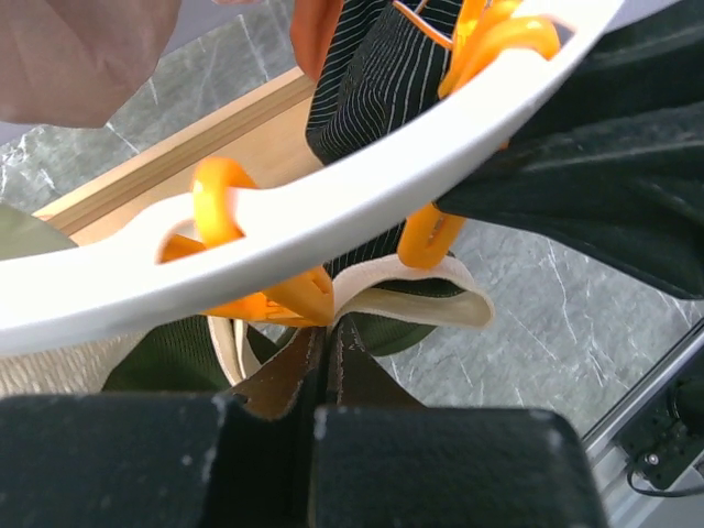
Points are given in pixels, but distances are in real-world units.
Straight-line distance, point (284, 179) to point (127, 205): 8 inches.
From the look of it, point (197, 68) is 23 inches from the camera.
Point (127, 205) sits 20 inches from the camera.
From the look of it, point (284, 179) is 21 inches from the camera.
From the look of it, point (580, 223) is 4 inches from the camera.
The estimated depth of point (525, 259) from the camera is 21 inches.
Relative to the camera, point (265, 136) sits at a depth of 22 inches.
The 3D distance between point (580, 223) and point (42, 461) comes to 4 inches.
